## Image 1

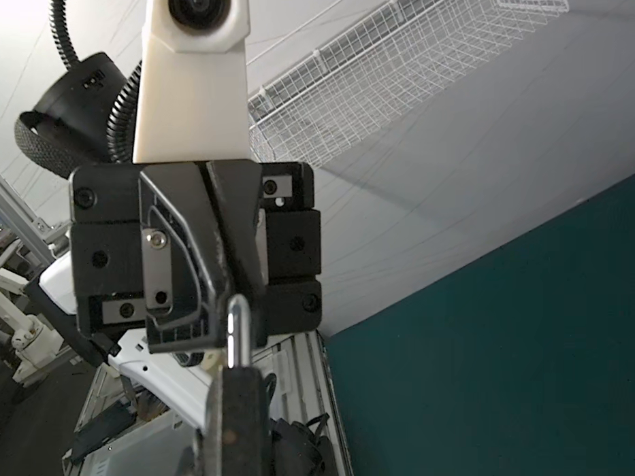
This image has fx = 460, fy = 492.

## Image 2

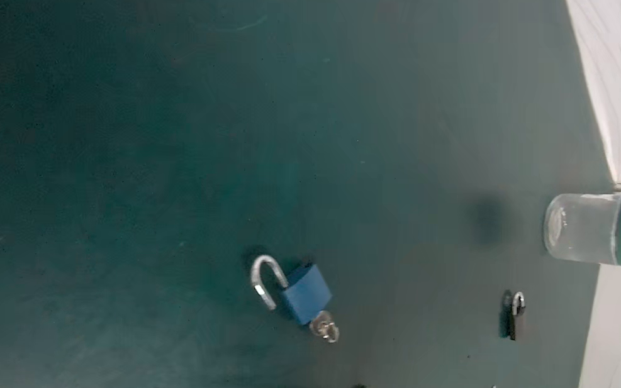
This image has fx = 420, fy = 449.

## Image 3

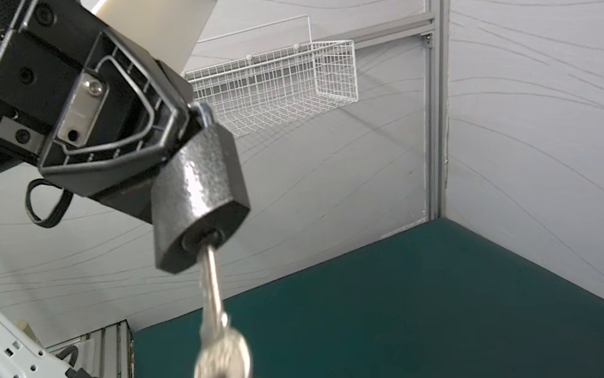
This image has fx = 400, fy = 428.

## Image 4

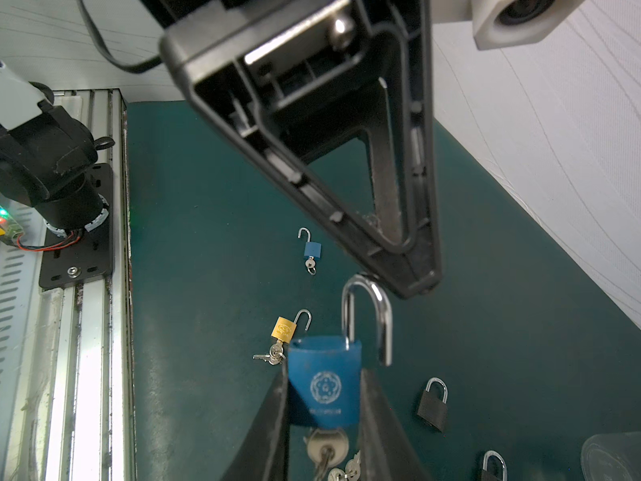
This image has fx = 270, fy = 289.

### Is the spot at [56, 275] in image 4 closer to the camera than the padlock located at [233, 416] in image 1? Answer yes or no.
No

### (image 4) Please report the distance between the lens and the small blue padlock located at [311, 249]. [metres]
0.410 m

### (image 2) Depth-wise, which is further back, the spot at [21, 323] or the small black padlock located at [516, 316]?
The small black padlock located at [516, 316]

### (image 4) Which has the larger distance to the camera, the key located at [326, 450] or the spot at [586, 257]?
The spot at [586, 257]

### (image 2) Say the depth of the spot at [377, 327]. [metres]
0.290 m

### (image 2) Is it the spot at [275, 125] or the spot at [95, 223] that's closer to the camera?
The spot at [95, 223]

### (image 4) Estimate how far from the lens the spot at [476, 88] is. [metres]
0.618 m

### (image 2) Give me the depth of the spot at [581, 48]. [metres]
0.593 m

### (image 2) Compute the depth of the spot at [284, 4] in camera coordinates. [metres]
0.240 m

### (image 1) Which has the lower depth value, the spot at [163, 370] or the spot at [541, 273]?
The spot at [163, 370]

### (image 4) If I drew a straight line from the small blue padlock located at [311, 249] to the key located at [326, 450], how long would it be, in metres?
0.327 m

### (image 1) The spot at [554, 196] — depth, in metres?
0.813 m

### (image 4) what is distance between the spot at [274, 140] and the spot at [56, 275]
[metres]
0.410 m

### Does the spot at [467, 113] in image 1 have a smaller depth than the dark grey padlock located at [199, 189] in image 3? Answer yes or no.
No

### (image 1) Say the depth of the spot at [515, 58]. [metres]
0.710 m

